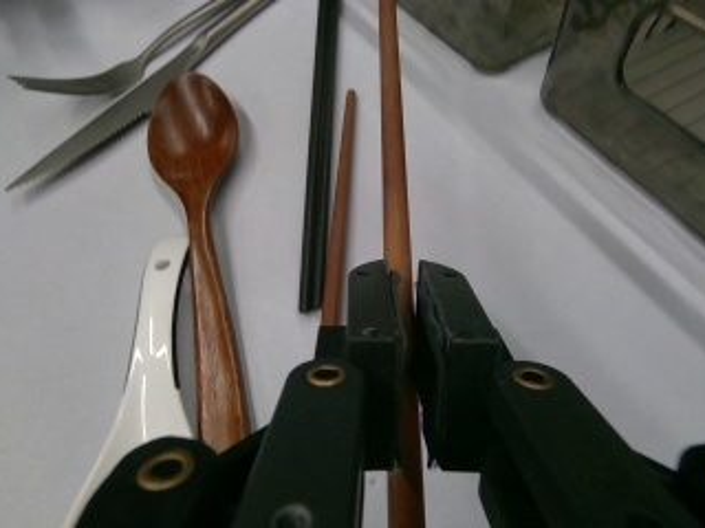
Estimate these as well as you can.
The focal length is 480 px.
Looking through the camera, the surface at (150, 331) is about 6.3 inches away.
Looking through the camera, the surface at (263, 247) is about 7.5 inches away.
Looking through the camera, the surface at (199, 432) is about 5.8 inches away.
